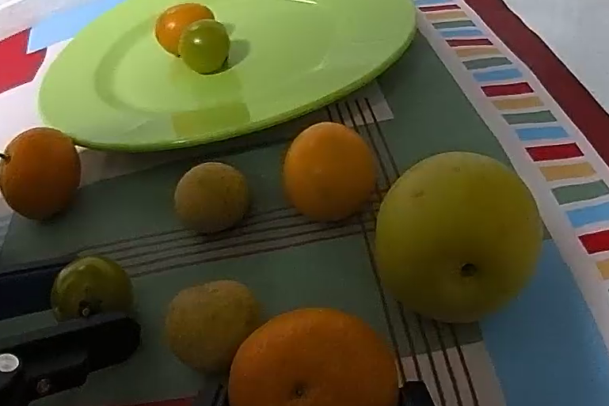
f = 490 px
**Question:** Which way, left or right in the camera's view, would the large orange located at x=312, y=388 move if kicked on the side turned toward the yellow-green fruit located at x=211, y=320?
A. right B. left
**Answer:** A.

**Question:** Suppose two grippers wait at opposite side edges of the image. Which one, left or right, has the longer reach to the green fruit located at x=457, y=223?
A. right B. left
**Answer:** B.

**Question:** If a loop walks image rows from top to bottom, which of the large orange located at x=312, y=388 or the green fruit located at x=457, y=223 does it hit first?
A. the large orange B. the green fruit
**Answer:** B.

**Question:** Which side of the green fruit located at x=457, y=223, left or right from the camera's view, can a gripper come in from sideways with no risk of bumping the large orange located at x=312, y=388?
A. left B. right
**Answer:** B.

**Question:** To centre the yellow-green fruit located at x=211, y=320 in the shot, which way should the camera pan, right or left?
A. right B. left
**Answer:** B.

